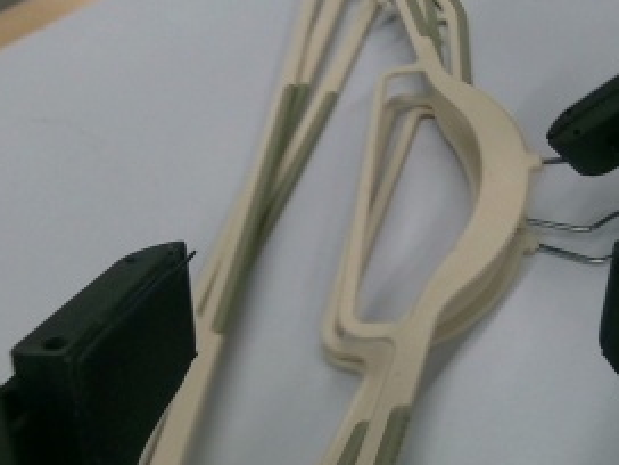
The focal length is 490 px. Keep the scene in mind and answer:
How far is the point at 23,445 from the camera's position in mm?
64

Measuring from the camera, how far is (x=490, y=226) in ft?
0.625

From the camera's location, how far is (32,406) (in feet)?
0.217

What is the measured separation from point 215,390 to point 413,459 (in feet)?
0.253

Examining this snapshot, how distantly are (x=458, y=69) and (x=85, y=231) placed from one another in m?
0.219

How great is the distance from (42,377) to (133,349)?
0.044 ft

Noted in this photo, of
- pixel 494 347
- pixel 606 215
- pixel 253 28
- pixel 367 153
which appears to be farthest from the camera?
pixel 253 28

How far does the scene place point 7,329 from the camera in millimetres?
218

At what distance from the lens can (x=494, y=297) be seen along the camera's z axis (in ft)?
0.643

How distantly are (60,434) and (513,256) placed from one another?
0.604ft

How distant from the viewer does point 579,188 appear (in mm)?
224

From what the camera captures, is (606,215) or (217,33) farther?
(217,33)

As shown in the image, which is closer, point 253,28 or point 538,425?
point 538,425

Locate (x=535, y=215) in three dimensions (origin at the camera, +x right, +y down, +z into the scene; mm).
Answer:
(104, -8, 218)

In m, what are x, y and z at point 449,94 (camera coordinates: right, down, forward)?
(0.071, -0.069, 0.244)

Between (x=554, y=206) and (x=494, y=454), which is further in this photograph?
(x=554, y=206)

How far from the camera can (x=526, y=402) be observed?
171 millimetres

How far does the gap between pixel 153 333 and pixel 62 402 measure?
18mm

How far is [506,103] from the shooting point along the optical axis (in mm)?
264

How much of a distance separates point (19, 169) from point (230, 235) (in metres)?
0.135

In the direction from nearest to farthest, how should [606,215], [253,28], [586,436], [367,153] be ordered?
1. [586,436]
2. [606,215]
3. [367,153]
4. [253,28]

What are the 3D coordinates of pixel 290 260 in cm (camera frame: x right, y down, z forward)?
(-0.8, 1.3, 22.1)

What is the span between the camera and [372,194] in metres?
0.236
